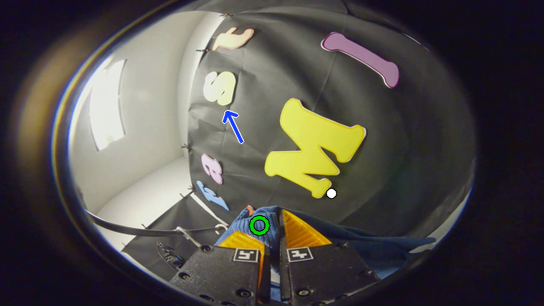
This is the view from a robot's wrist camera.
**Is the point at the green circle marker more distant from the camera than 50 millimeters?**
Yes

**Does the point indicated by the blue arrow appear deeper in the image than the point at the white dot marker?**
Yes

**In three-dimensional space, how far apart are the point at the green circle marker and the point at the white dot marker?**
469 millimeters

